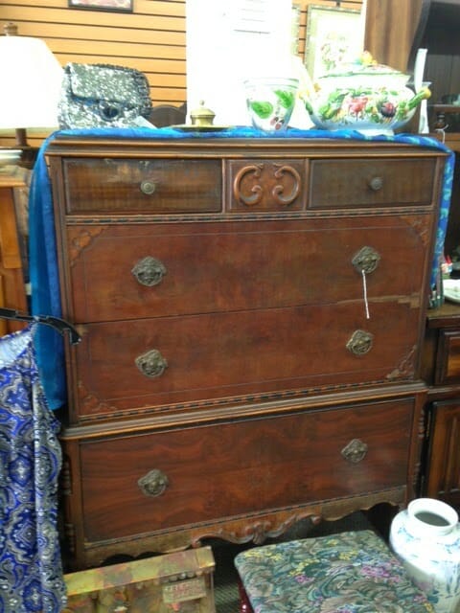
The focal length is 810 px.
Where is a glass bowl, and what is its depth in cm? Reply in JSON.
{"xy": [270, 102], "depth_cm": 199.3}
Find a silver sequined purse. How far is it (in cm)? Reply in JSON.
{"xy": [103, 97], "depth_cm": 190.2}
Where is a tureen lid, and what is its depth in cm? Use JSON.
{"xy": [364, 69], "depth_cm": 203.3}
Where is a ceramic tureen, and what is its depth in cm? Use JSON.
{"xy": [362, 98], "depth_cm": 202.4}
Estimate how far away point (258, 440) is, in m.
2.04
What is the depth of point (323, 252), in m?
1.97
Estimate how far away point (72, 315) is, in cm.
181.6
